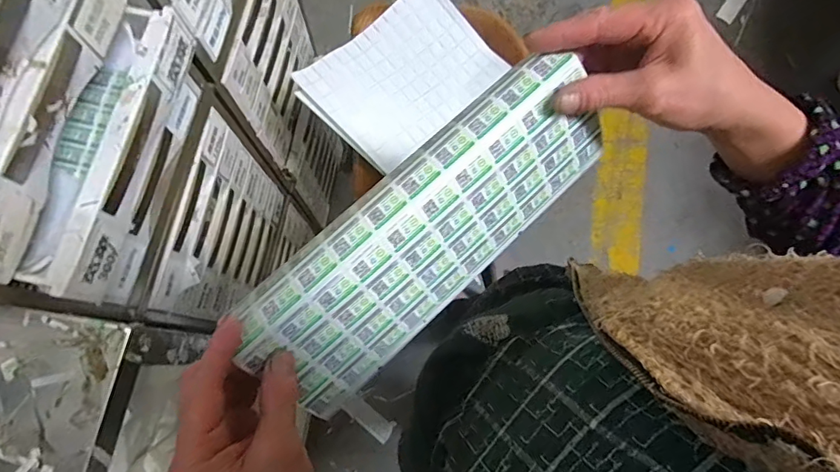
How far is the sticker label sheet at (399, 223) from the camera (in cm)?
31.8
